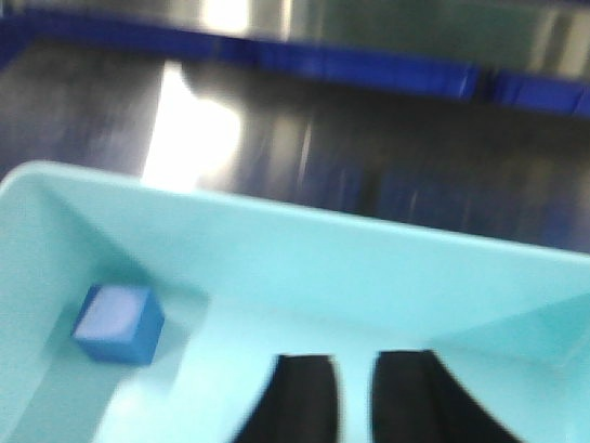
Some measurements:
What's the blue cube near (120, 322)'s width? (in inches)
Maybe 2 inches.
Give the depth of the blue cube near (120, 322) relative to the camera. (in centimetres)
Depth: 31 centimetres.
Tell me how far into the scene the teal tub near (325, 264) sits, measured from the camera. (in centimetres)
29 centimetres, roughly.
